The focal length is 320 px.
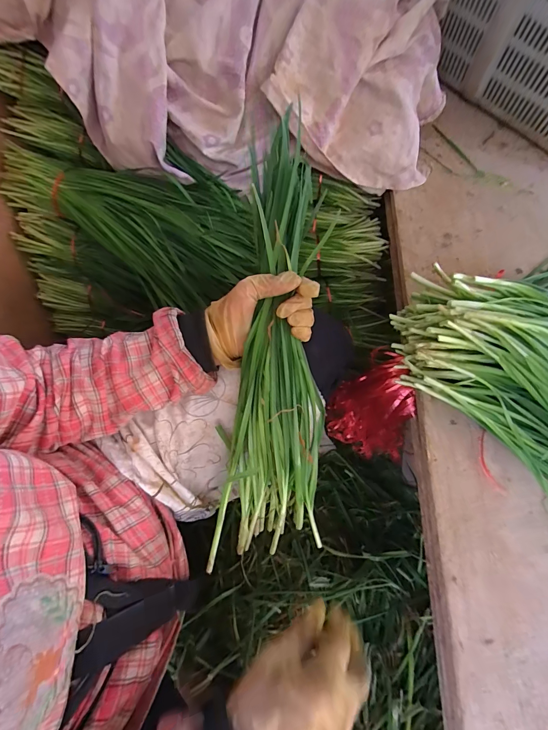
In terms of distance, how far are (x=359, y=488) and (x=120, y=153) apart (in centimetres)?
72.9

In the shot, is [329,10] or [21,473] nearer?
[21,473]

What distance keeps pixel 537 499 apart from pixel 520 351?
174mm

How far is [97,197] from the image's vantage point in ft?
1.70

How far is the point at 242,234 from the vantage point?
0.53 meters

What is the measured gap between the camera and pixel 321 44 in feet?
1.49

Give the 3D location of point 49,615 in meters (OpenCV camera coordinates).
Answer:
(-0.158, 0.176, 0.225)

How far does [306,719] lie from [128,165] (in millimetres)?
676

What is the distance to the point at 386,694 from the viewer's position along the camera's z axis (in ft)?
1.41

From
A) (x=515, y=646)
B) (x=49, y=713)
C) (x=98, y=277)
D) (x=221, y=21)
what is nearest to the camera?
(x=49, y=713)

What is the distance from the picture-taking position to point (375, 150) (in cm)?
50.4

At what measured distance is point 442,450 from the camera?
365 millimetres

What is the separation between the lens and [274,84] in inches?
17.79

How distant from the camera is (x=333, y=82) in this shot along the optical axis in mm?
456

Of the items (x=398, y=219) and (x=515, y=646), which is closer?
(x=515, y=646)

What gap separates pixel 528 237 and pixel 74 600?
2.441 ft

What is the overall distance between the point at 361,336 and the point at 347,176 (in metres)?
0.28

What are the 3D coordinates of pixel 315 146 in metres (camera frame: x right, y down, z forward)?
(0.063, -0.331, 0.484)

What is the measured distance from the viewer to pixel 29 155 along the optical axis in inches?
20.55

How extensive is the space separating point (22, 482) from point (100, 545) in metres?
0.11

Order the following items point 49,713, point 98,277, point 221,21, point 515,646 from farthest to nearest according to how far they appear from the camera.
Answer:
point 98,277 → point 221,21 → point 515,646 → point 49,713

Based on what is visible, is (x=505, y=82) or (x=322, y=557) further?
(x=505, y=82)

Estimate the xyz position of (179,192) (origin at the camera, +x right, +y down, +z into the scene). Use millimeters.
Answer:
(-155, -281, 522)
